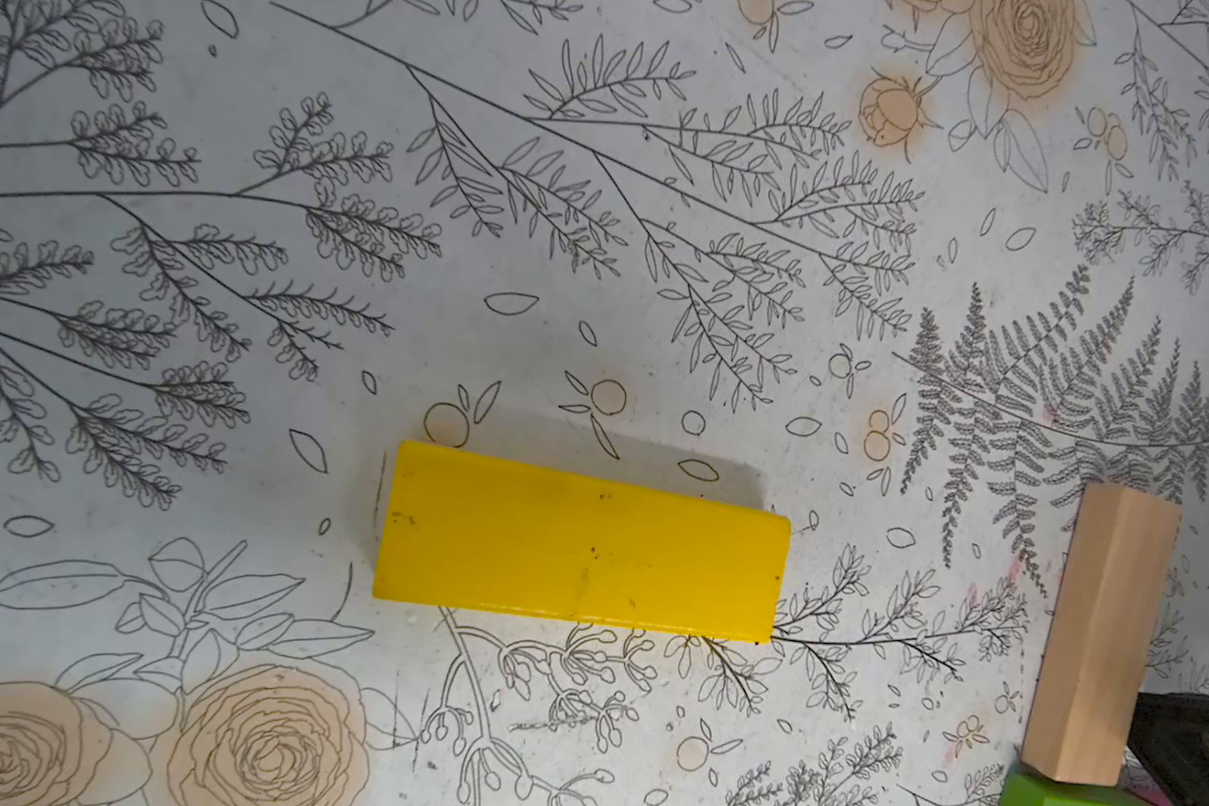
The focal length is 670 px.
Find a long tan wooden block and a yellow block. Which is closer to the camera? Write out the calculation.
Long tan wooden block: at (1108, 604), depth ≈ 20.5 cm
Yellow block: at (511, 539), depth ≈ 13.6 cm
Compare the depths: 13.6 < 20.5
Answer: yellow block
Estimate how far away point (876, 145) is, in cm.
17.6
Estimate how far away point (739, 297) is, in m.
0.17
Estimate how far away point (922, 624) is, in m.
0.20
